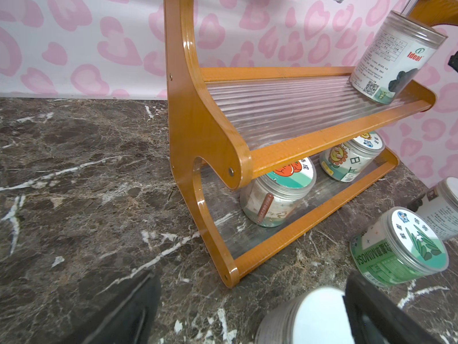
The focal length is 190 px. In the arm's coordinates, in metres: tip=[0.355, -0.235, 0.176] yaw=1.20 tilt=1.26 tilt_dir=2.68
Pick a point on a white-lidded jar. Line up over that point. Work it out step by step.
White-lidded jar: at (454, 208)
Where the gripper would land: (211, 331)
Offset right in the picture ≈ 0.374 m
Offset up in the picture ≈ 0.152 m
Picture right, in the arm's axes = (cos(yaw), sin(yaw)) = (cos(1.20), sin(1.20)) = (0.362, 0.932)
Picture up, in the arm's axes = (-sin(yaw), cos(yaw)) = (-0.932, 0.362)
Move = offset right * picture right + offset up * picture up = 0.374 * (0.362, 0.932) + 0.152 * (-0.932, 0.362) = (-0.006, 0.404) m
Goal = tip + move = (0.355, -0.235) + (-0.006, 0.404) = (0.349, 0.169) m
Distance to move = sqrt((-0.006)^2 + 0.404^2) = 0.404 m
Lined up to begin with (within 0.02 m)? 0.404 >= 0.02, so no
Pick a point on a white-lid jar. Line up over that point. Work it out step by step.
White-lid jar: at (275, 192)
Where the gripper would land: (211, 331)
Offset right in the picture ≈ 0.047 m
Offset up in the picture ≈ 0.111 m
Picture right, in the arm's axes = (cos(yaw), sin(yaw)) = (cos(1.20), sin(1.20)) = (0.362, 0.932)
Picture up, in the arm's axes = (-sin(yaw), cos(yaw)) = (-0.932, 0.362)
Move = offset right * picture right + offset up * picture up = 0.047 * (0.362, 0.932) + 0.111 * (-0.932, 0.362) = (-0.086, 0.084) m
Goal = tip + move = (0.355, -0.235) + (-0.086, 0.084) = (0.269, -0.151) m
Distance to move = sqrt((-0.086)^2 + 0.084^2) = 0.120 m
Lined up to begin with (within 0.02 m)? 0.120 >= 0.02, so no
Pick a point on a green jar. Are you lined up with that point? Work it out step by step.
Green jar: at (399, 252)
Where the gripper would land: (211, 331)
Offset right in the picture ≈ 0.218 m
Offset up in the picture ≈ 0.071 m
Picture right, in the arm's axes = (cos(yaw), sin(yaw)) = (cos(1.20), sin(1.20)) = (0.362, 0.932)
Picture up, in the arm's axes = (-sin(yaw), cos(yaw)) = (-0.932, 0.362)
Move = offset right * picture right + offset up * picture up = 0.218 * (0.362, 0.932) + 0.071 * (-0.932, 0.362) = (0.013, 0.229) m
Goal = tip + move = (0.355, -0.235) + (0.013, 0.229) = (0.368, -0.006) m
Distance to move = sqrt(0.013^2 + 0.229^2) = 0.229 m
Lined up (within 0.02 m)? 0.229 >= 0.02, so no
